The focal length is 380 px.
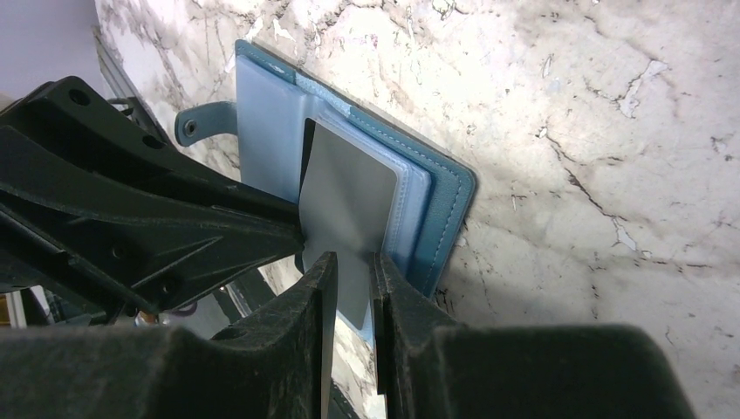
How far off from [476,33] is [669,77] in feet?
0.158

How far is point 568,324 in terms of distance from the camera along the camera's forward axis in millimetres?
106

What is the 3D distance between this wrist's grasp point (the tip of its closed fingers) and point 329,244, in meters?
0.029

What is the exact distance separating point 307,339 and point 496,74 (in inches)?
3.29

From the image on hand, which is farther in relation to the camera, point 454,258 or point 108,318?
point 108,318

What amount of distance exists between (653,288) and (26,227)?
20.5 centimetres

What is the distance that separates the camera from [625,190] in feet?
0.285

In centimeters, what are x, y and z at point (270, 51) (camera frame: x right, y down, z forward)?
(-5.2, -8.1, 19.1)

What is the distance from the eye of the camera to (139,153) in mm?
167

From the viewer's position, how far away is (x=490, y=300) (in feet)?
0.411

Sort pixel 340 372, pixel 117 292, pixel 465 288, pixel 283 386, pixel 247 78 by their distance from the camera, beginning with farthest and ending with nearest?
1. pixel 340 372
2. pixel 247 78
3. pixel 117 292
4. pixel 465 288
5. pixel 283 386

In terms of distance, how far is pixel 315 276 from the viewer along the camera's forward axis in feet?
0.373

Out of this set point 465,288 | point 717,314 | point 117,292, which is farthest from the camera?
point 117,292

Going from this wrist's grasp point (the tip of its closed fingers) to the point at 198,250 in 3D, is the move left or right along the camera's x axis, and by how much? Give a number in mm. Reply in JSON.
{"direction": "left", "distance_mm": 72}

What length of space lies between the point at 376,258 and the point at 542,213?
0.188ft

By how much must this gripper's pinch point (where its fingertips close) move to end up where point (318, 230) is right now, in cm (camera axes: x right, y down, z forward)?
(-1.8, -1.0, 2.8)

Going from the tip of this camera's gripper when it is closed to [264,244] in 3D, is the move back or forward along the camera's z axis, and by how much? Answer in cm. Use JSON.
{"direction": "forward", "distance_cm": 2.7}

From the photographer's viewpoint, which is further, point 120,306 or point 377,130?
point 120,306

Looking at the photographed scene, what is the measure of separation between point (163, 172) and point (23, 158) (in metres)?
0.047

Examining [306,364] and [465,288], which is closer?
[306,364]

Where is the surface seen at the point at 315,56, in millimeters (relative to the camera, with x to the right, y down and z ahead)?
(-25, -67, 163)

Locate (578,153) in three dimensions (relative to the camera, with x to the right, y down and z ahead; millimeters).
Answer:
(51, -14, 92)

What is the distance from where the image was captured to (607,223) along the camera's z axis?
92mm

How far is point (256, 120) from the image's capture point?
0.196 meters

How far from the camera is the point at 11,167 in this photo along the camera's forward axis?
131 mm

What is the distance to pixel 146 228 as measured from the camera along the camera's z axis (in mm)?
162
